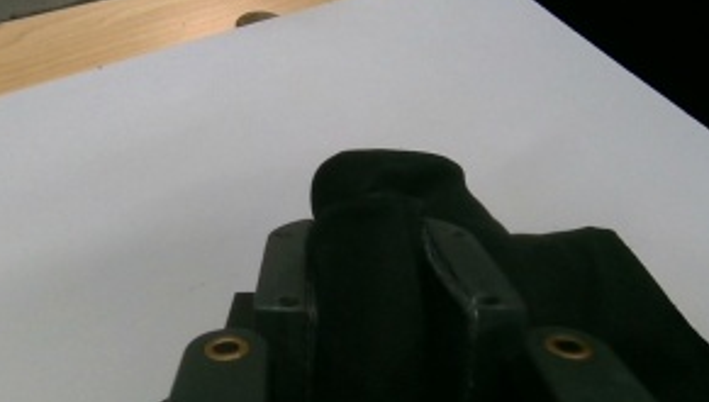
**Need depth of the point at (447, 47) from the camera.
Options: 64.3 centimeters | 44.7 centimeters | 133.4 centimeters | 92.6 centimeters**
44.7 centimeters

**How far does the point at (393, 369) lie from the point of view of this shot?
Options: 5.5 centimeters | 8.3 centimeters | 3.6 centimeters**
8.3 centimeters

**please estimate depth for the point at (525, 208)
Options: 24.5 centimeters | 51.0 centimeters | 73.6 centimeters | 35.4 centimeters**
35.4 centimeters

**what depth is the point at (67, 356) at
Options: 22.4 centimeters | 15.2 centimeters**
22.4 centimeters

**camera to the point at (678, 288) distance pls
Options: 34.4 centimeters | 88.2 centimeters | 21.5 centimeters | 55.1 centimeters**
34.4 centimeters

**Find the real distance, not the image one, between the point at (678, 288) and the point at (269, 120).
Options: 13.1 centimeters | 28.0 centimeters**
28.0 centimeters

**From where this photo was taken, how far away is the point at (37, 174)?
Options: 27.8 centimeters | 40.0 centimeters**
27.8 centimeters

